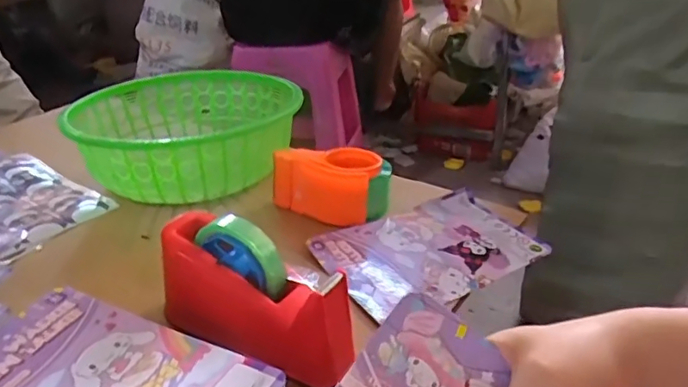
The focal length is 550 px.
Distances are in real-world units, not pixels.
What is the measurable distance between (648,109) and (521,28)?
714mm

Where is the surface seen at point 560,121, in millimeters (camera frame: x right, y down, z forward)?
(359, -120, 916)

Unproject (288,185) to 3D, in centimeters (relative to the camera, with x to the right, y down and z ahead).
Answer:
(-7.4, -1.0, 72.8)

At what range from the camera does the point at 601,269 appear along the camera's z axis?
40.25 inches

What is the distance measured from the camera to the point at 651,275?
101.5 centimetres

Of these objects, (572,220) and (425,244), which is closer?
(425,244)

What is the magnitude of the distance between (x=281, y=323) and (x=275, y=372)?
0.144 ft

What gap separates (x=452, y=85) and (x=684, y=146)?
1.10 meters

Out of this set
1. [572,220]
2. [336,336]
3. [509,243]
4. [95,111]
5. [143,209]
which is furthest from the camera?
[572,220]

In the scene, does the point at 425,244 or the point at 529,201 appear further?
the point at 529,201

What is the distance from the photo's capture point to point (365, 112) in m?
1.87

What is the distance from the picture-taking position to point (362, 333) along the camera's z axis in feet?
1.80

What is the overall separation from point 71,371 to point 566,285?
90.5 cm

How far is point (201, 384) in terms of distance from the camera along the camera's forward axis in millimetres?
421

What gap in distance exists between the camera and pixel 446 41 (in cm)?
207.1

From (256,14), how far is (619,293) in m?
1.11

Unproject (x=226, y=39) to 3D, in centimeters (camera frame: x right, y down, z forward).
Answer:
(-34.5, -45.1, 161.9)

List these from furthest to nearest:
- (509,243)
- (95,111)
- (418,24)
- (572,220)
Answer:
1. (418,24)
2. (572,220)
3. (95,111)
4. (509,243)

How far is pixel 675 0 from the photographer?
801 mm

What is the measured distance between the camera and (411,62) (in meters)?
1.97

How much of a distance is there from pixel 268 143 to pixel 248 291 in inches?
12.50

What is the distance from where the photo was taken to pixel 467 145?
71.85 inches

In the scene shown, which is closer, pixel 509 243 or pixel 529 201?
pixel 509 243
